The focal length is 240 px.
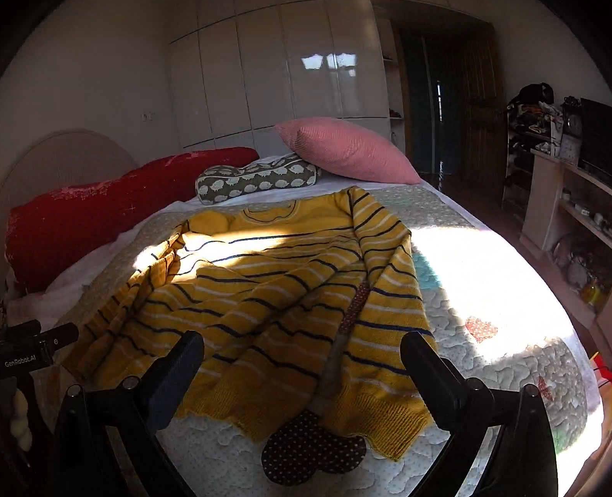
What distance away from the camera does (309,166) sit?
2.404 ft

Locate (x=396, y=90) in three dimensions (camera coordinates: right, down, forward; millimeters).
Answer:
(1031, -1822, 2131)

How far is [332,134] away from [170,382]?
607 mm

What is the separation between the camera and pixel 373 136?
0.621 m

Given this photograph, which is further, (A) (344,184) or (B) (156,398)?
(A) (344,184)

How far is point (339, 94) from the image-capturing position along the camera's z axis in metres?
1.801

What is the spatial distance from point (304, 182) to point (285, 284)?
1.825 ft

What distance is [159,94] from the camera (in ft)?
5.436

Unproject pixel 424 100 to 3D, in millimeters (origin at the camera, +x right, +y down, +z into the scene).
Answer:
(1507, -1906, 2311)

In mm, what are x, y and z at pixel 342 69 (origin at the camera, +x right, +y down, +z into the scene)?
(331, -1612, 1656)

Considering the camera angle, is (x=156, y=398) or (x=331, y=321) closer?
(x=156, y=398)

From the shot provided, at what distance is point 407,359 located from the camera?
91 millimetres

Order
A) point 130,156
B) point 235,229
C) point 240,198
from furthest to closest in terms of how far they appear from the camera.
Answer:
point 130,156 → point 240,198 → point 235,229

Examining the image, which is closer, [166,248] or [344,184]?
[166,248]

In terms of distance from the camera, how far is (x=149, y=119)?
161.5 centimetres

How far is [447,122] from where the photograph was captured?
7.852 ft

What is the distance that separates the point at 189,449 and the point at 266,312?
15.7 centimetres

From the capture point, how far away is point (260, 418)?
6.00 inches

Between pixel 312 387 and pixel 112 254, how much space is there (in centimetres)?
70.0

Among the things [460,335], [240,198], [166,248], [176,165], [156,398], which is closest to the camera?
[156,398]

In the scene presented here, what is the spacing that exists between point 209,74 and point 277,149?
1.086m

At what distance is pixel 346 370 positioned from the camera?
0.183 m

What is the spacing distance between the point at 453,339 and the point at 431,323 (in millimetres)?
32
